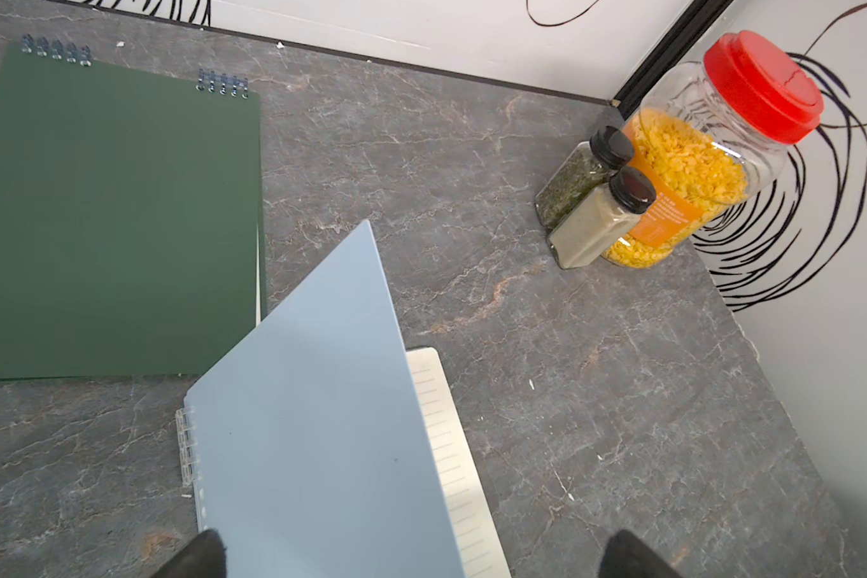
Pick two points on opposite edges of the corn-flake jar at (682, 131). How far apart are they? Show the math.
Actual size ≈ 13.1 cm
Edge pixels: (652, 88), (734, 204)
Size in pixels = √((734 - 652)² + (204 - 88)²) = 142 px
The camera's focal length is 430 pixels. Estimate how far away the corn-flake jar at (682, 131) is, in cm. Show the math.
Distance from the camera = focal length × actual size / size in pixels = 430 × 13.1 / 142 = 39.7 cm
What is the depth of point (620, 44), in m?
0.629
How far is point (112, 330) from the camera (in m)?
0.280
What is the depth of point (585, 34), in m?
0.599
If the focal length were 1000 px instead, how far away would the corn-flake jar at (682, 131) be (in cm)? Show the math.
Distance from the camera = focal length × actual size / size in pixels = 1000 × 13.1 / 142 = 92.3 cm
